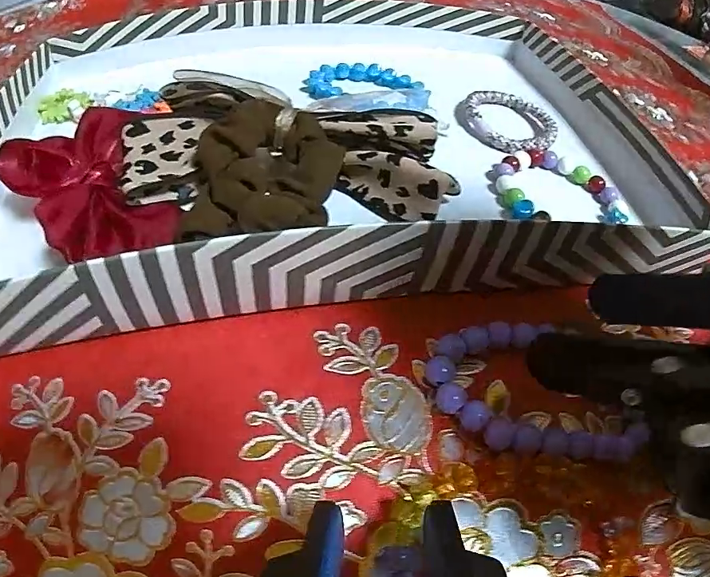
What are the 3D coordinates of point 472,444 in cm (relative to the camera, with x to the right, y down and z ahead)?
(3.5, 4.6, 13.9)

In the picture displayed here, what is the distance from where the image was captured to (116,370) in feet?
0.48

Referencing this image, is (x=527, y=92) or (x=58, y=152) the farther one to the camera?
(x=527, y=92)

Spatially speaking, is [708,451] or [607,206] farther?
[607,206]

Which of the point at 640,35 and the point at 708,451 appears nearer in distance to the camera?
the point at 708,451

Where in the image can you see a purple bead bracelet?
(463, 397)

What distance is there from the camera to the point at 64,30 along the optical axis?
1.188 ft

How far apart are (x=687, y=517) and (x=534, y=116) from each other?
0.23 metres

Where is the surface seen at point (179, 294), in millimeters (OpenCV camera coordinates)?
(-53, 0, 143)

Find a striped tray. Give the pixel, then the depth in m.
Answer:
(255, 274), 0.144 m

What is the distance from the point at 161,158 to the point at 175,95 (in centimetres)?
3.1

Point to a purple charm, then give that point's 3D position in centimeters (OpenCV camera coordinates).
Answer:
(402, 568), at (1.2, 7.3, 11.3)

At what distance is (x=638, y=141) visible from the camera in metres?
0.23

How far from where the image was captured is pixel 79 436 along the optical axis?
0.13 meters

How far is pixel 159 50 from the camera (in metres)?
0.28

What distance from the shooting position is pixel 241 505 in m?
0.12

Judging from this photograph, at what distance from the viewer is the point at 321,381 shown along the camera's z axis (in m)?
0.15

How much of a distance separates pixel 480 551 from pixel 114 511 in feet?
0.34

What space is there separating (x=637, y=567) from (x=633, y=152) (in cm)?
20.8

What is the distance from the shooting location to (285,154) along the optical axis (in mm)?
183
